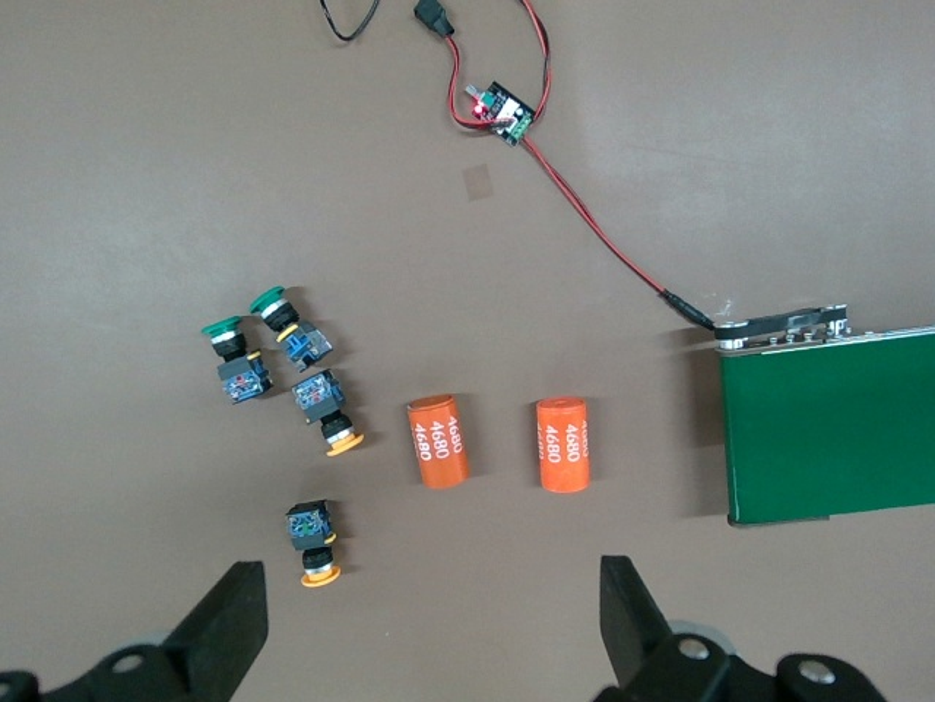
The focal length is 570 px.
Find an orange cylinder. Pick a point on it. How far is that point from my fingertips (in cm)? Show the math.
Where the fingertips would meet: pixel (436, 571), depth ~ 16.4 cm
Orange cylinder: pixel (433, 417), depth ~ 51.8 cm
Forward = object depth - fingertip depth = 51.8 - 16.4 = 35.4 cm
Right of the fingertips ~ -2.5 cm
Down from the fingertips ~ -0.7 cm
Distance = sqrt(forward**2 + right**2 + down**2) = sqrt(35.4**2 + (-2.5)**2 + (-0.7)**2) = 35.5 cm
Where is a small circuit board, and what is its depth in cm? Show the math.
Location: (498, 103)
Edges: (468, 86), (526, 130)
Apparent span = sqrt((526 - 468)**2 + (130 - 86)**2) = 73 px
Actual span ~ 6.6 cm
Depth = focal length * actual span / apparent span = 570 * 6.6 / 73 = 51.5 cm
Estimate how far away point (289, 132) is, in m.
0.522
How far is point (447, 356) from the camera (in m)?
0.550
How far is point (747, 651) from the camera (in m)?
0.581
